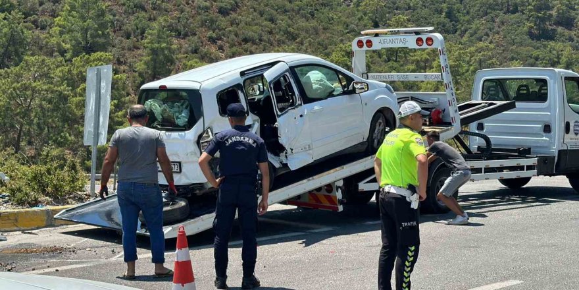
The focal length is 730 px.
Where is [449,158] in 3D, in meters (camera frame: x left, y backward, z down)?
(-2.36, -10.80, 0.20)

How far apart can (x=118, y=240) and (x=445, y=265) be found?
161 inches

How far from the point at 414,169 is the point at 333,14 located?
61357mm

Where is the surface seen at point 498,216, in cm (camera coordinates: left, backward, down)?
(-325, -1138, 111)

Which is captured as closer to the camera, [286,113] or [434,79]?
[286,113]

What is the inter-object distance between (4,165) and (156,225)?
5.56m

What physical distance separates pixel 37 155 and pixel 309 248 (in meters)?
23.3

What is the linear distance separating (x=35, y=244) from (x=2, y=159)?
150 inches

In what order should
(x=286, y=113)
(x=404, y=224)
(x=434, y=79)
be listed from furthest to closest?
1. (x=434, y=79)
2. (x=286, y=113)
3. (x=404, y=224)

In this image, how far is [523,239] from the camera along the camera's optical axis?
31.2 feet

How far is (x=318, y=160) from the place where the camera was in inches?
403

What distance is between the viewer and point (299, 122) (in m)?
9.74

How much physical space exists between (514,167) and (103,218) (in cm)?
740

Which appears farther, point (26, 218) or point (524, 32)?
point (524, 32)

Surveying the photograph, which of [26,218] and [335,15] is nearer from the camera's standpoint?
[26,218]

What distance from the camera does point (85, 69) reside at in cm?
3512

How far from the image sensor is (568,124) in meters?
13.3

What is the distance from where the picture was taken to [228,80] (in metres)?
9.27

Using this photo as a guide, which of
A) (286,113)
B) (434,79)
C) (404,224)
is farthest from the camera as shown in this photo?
(434,79)

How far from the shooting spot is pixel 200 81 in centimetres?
920

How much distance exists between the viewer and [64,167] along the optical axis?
474 inches

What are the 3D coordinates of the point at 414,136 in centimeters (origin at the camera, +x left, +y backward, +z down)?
(-103, -607, -7)

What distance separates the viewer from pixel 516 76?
13734 millimetres
